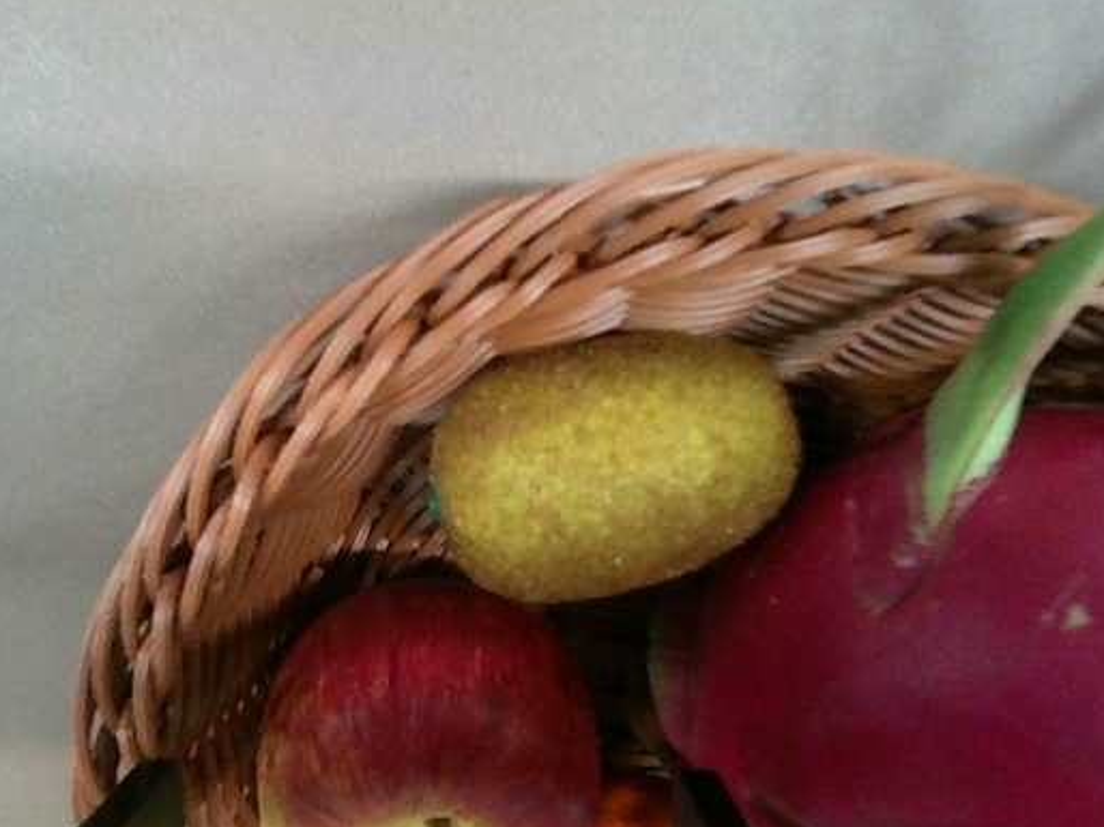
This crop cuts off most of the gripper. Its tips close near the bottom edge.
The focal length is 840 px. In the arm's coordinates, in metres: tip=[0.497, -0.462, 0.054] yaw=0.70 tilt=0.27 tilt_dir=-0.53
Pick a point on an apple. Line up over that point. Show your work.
Apple: pixel (426, 763)
Going straight down, the gripper lands at: (429, 815)
Gap right in the picture ≈ 0.000 m
Gap up in the picture ≈ 0.022 m
Picture right, in the arm's axes = (cos(yaw), sin(yaw)) = (cos(0.70), sin(0.70)) = (0.765, 0.644)
Picture up, in the arm's axes = (-sin(yaw), cos(yaw)) = (-0.644, 0.765)
Move = gap right × picture right + gap up × picture up = 0.000 × (0.765, 0.644) + 0.022 × (-0.644, 0.765) = (-0.014, 0.017) m
Target = tip + move = (0.497, -0.462) + (-0.014, 0.017) = (0.483, -0.445) m
Length of the move = √((-0.014)² + 0.017²) = 0.022 m
Lined up before moving (within 0.02 m)? 0.022 ≥ 0.02, so no
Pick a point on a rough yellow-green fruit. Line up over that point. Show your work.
Rough yellow-green fruit: pixel (613, 467)
Going straight down, the gripper lands at: (429, 815)
Gap right in the picture ≈ 0.032 m
Gap up in the picture ≈ 0.074 m
Picture right, in the arm's axes = (cos(yaw), sin(yaw)) = (cos(0.70), sin(0.70)) = (0.765, 0.644)
Picture up, in the arm's axes = (-sin(yaw), cos(yaw)) = (-0.644, 0.765)
Move = gap right × picture right + gap up × picture up = 0.032 × (0.765, 0.644) + 0.074 × (-0.644, 0.765) = (-0.023, 0.077) m
Target = tip + move = (0.497, -0.462) + (-0.023, 0.077) = (0.474, -0.385) m
Length of the move = √((-0.023)² + 0.077²) = 0.080 m
Lined up before moving (within 0.02 m)? 0.080 ≥ 0.02, so no
